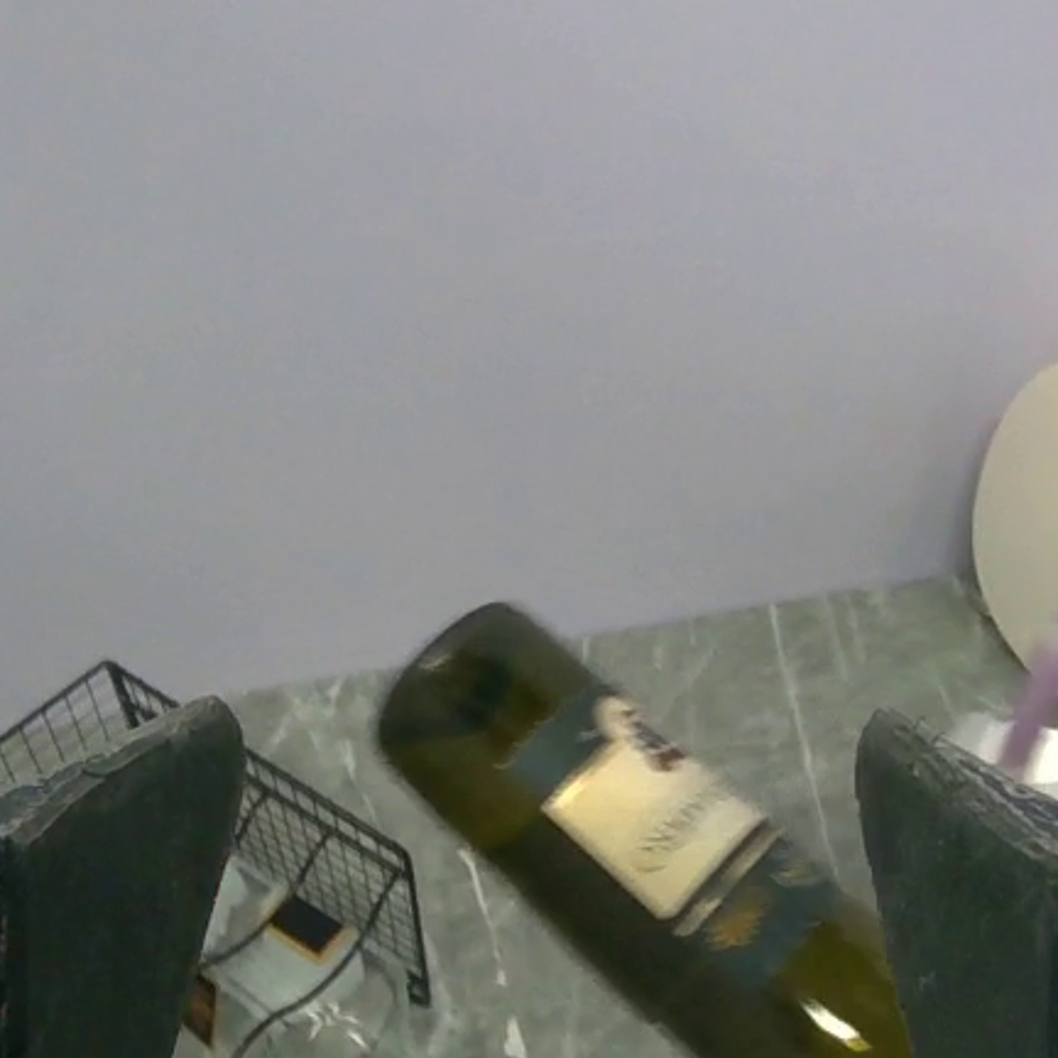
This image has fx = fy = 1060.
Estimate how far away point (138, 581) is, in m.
0.649
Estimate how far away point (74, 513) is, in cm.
61.0
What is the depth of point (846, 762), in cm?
70.8
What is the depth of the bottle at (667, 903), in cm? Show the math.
Physical size: about 6.9 cm
Edges: (600, 974), (757, 809)
Size in pixels = sqrt((757 - 600)^2 + (974 - 809)^2) = 228 px
Depth = focal length * physical size / size in pixels = 1060 * 6.9 / 228 = 32.1 cm
